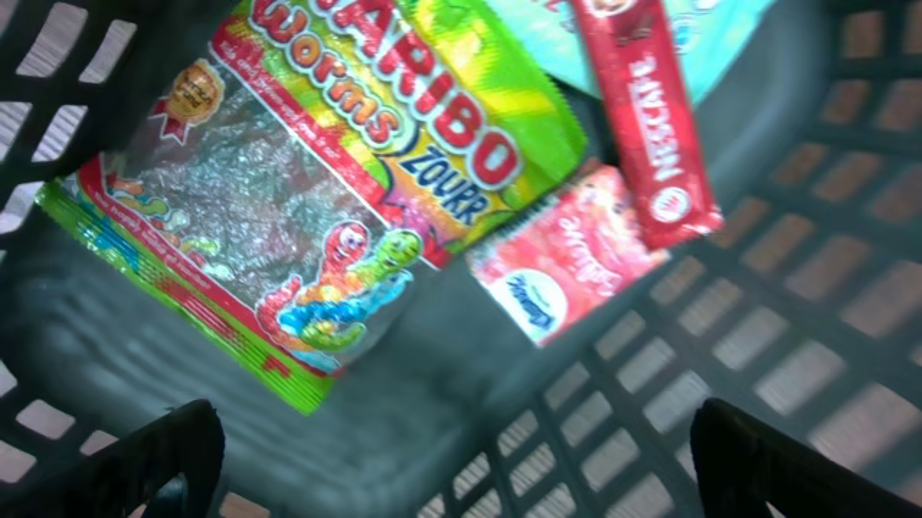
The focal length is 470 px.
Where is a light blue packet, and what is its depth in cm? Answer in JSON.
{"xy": [715, 23], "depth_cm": 17.5}
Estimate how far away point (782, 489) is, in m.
0.07
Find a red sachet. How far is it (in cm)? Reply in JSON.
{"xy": [625, 28], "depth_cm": 16.4}
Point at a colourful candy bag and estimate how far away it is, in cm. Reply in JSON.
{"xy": [363, 130], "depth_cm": 17.0}
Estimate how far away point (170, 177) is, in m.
0.17
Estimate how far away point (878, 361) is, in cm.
13.6
